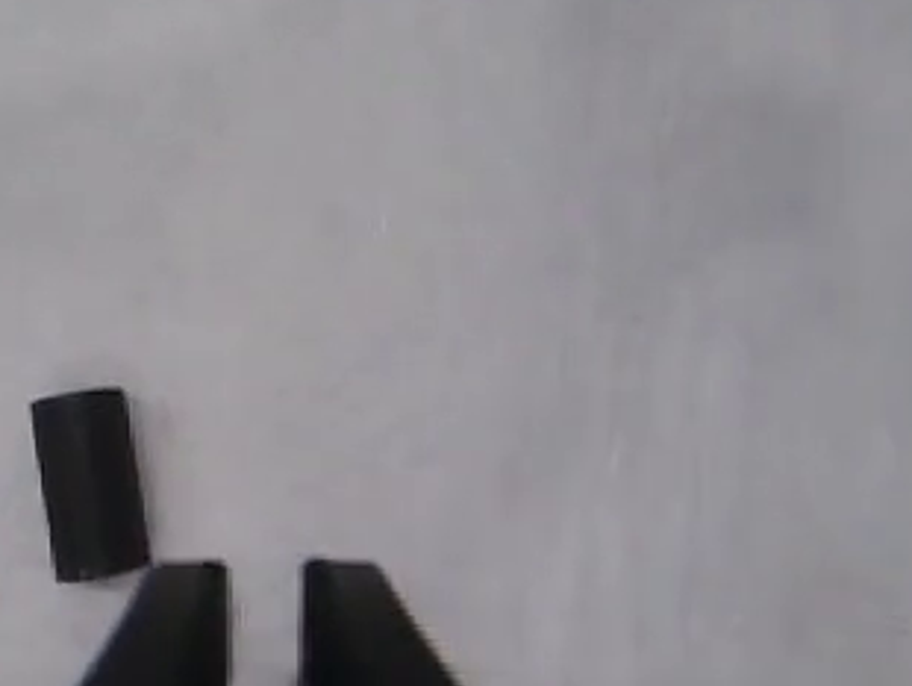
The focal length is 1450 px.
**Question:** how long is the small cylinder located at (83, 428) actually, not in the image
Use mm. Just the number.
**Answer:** 34

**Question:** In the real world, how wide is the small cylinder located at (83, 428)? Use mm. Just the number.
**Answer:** 18

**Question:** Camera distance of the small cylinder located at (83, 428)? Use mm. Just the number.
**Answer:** 264

